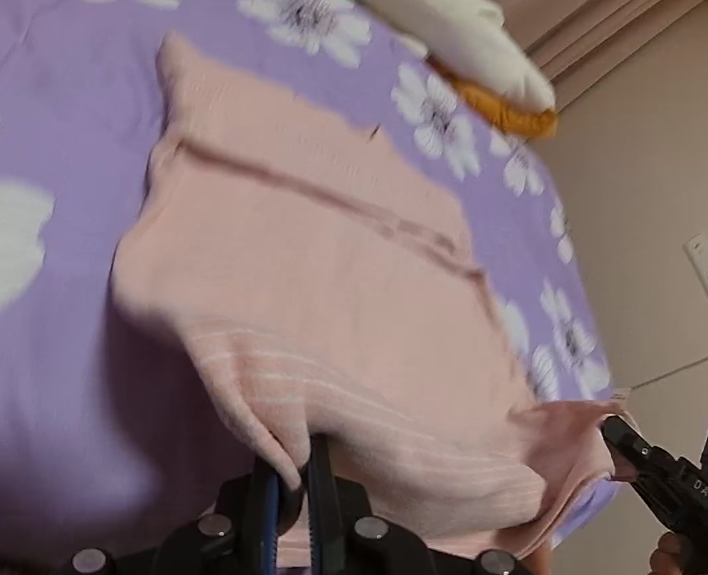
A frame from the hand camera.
the pink knit garment at 318,256 z-depth:
27.0 centimeters
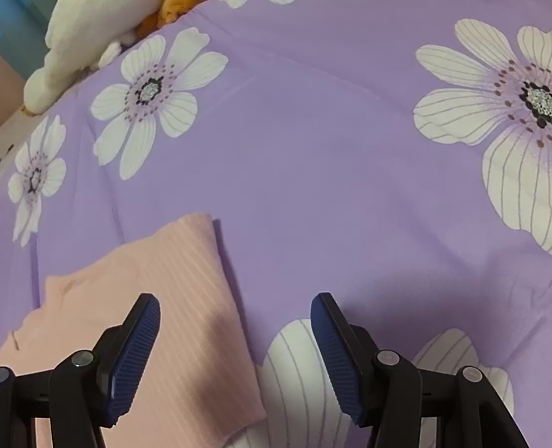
the point at 52,252 z-depth:
31.6 centimeters
